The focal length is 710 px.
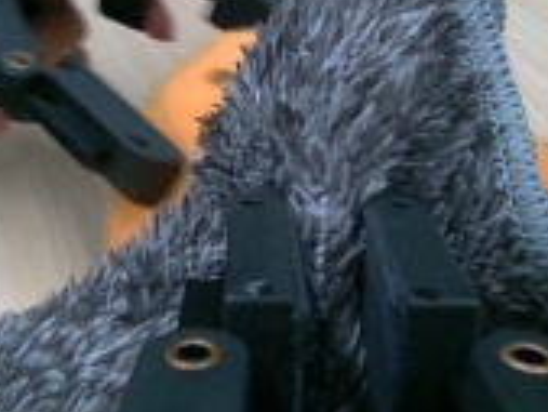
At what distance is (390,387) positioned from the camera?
0.076m

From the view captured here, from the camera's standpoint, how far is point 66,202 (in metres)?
0.292

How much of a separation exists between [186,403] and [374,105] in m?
0.053

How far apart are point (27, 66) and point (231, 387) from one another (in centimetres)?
13.3

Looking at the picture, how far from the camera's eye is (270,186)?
103mm

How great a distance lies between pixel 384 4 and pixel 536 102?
0.773 ft

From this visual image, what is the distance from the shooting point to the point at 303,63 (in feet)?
0.340

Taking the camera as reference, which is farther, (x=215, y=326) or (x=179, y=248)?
(x=179, y=248)

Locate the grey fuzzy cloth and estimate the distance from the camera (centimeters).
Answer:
(374, 105), 9.9 centimeters

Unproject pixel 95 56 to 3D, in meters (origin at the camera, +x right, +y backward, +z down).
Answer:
(-0.095, -0.370, -0.079)

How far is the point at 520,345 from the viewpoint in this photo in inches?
2.78

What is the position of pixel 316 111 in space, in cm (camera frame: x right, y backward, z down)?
(0.6, -10.0, -1.3)

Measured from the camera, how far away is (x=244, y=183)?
10.8 cm

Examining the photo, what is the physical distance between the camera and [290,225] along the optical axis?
0.296 ft

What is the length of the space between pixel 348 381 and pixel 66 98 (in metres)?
0.110

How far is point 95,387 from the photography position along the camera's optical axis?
89 millimetres

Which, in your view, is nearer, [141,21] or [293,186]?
[293,186]

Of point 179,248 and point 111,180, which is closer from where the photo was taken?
point 179,248

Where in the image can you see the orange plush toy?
(179,92)
